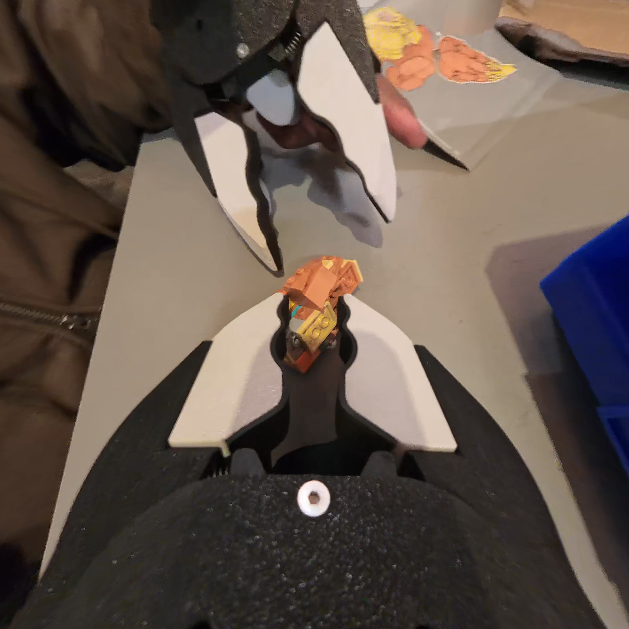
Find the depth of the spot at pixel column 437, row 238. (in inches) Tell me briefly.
The depth is 7.2 inches.
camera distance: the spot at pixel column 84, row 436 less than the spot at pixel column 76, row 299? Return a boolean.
true
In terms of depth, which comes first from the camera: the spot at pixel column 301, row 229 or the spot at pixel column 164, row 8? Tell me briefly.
Going with the spot at pixel column 164, row 8.
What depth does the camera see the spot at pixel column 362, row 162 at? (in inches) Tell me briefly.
5.4 inches or so.
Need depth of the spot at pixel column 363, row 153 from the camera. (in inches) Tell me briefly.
Its depth is about 5.3 inches.
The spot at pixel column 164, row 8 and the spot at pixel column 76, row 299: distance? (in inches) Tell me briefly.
It comes to 7.6 inches.
